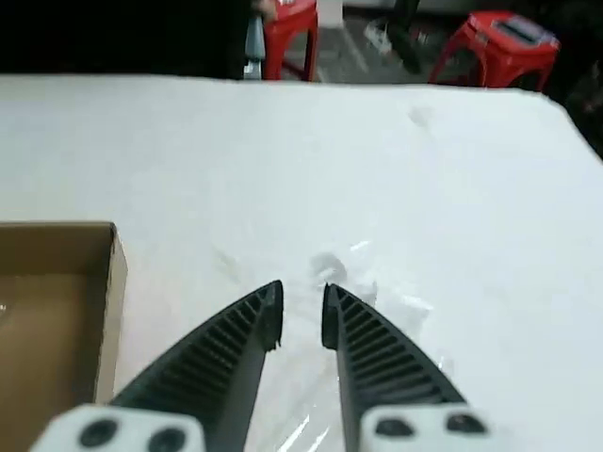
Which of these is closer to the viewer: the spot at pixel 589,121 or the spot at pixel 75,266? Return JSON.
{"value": "spot at pixel 75,266"}

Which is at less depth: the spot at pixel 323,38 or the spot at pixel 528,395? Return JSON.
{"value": "spot at pixel 528,395"}

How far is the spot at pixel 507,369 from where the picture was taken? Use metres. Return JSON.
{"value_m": 0.306}

